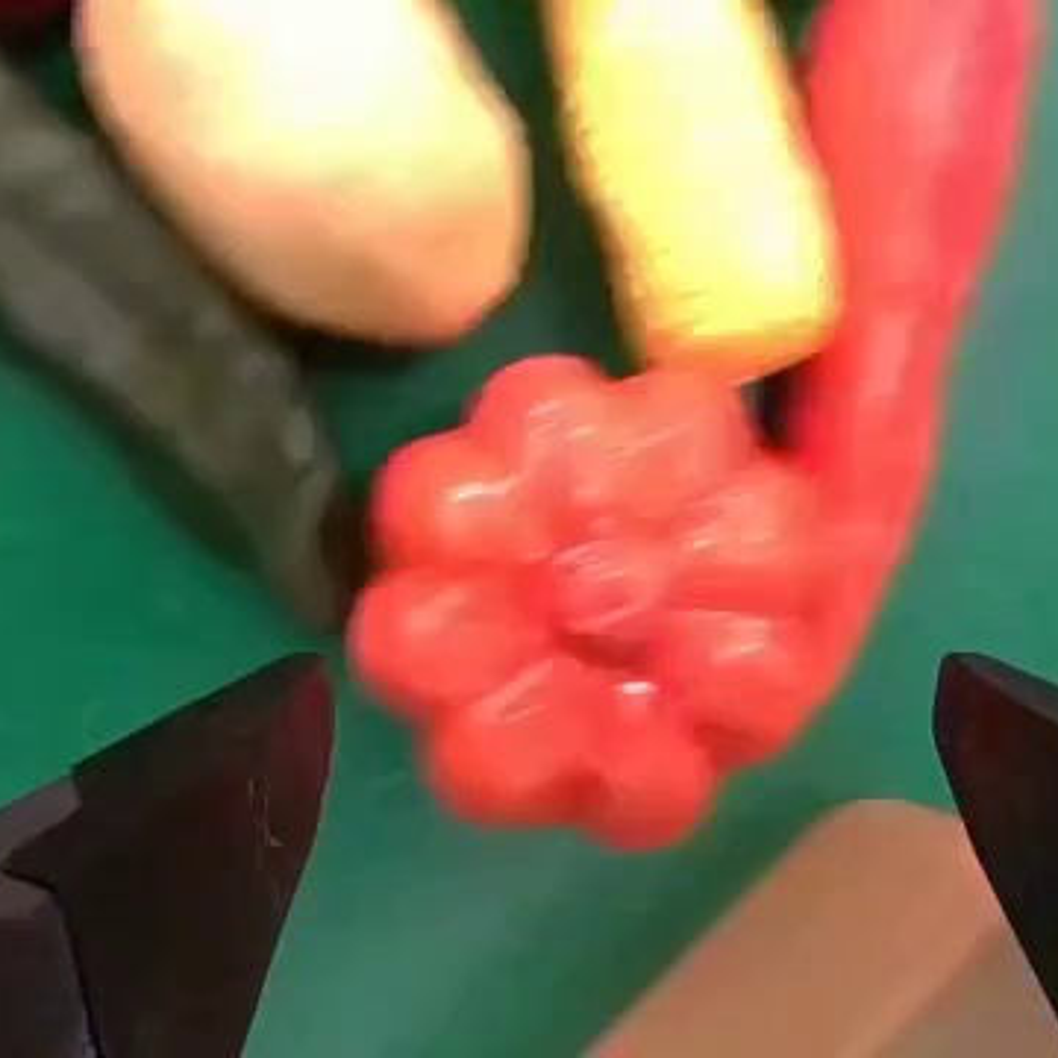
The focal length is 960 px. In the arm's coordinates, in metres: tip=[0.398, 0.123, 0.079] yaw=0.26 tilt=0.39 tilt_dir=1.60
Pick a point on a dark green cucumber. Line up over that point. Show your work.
Dark green cucumber: at (83, 265)
Where the gripper would land: (609, 673)
Error right in the image ≈ -0.083 m
Error up in the image ≈ 0.065 m
Image right, in the arm's axes = (cos(yaw), sin(yaw)) = (cos(0.26), sin(0.26)) = (0.966, 0.257)
Image up, in the arm's axes = (-sin(yaw), cos(yaw)) = (-0.257, 0.966)
Move = error right · image right + error up · image up = -0.083 · (0.966, 0.257) + 0.065 · (-0.257, 0.966) = (-0.097, 0.041) m
Goal = tip + move = (0.398, 0.123) + (-0.097, 0.041) = (0.301, 0.164) m
Length of the move = √((-0.097)² + 0.041²) = 0.105 m
Lined up before moving (within 0.02 m)? 0.105 ≥ 0.02, so no
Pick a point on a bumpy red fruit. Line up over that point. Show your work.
Bumpy red fruit: at (598, 601)
Where the gripper would land: (609, 673)
Error right in the image ≈ -0.002 m
Error up in the image ≈ 0.011 m
Image right, in the arm's axes = (cos(yaw), sin(yaw)) = (cos(0.26), sin(0.26)) = (0.966, 0.257)
Image up, in the arm's axes = (-sin(yaw), cos(yaw)) = (-0.257, 0.966)
Move = error right · image right + error up · image up = -0.002 · (0.966, 0.257) + 0.011 · (-0.257, 0.966) = (-0.005, 0.010) m
Goal = tip + move = (0.398, 0.123) + (-0.005, 0.010) = (0.393, 0.133) m
Length of the move = √((-0.005)² + 0.010²) = 0.011 m
Lined up before moving (within 0.02 m)? 0.011 < 0.02, so yes
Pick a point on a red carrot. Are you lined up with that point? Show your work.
Red carrot: at (903, 295)
Where the gripper would land: (609, 673)
Error right in the image ≈ 0.059 m
Error up in the image ≈ 0.065 m
Image right, in the arm's axes = (cos(yaw), sin(yaw)) = (cos(0.26), sin(0.26)) = (0.966, 0.257)
Image up, in the arm's axes = (-sin(yaw), cos(yaw)) = (-0.257, 0.966)
Move = error right · image right + error up · image up = 0.059 · (0.966, 0.257) + 0.065 · (-0.257, 0.966) = (0.040, 0.078) m
Goal = tip + move = (0.398, 0.123) + (0.040, 0.078) = (0.438, 0.201) m
Length of the move = √(0.040² + 0.078²) = 0.088 m
Lined up (within 0.02 m)? 0.088 ≥ 0.02, so no
